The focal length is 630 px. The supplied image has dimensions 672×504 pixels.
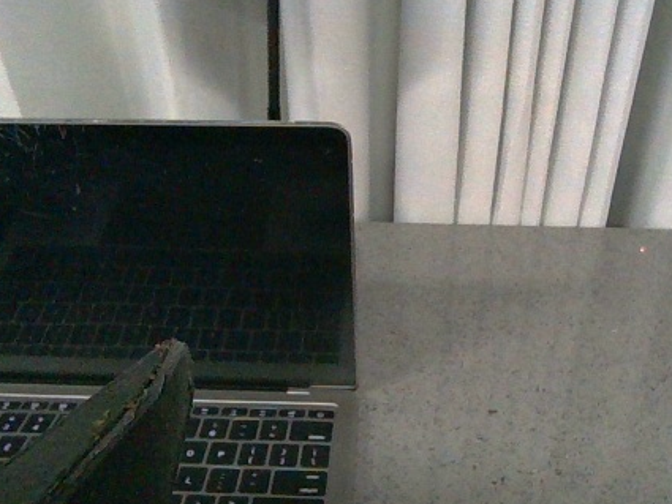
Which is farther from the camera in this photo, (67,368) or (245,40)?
(245,40)

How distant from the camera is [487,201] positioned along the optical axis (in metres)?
0.61

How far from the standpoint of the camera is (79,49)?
597 millimetres

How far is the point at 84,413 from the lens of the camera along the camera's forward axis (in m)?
0.08

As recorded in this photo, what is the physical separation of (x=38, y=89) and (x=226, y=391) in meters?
0.35

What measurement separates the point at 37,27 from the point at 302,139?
381 millimetres

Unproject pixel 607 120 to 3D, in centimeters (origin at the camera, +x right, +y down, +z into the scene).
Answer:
(24.7, -11.9, 54.9)

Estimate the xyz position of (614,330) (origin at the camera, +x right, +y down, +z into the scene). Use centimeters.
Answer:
(22.2, 6.3, 48.9)

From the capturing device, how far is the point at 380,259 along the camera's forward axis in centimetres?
58.4

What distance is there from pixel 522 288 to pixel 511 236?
82 mm

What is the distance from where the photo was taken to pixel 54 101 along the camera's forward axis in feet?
1.99

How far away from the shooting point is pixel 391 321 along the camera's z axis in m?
0.51

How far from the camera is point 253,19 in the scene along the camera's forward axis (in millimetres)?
590

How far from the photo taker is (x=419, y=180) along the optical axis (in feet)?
2.00

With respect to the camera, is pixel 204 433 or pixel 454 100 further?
pixel 454 100

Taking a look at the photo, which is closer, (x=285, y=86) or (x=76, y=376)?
(x=76, y=376)

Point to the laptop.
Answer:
(114, 291)

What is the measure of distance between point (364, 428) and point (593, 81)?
13.80 inches
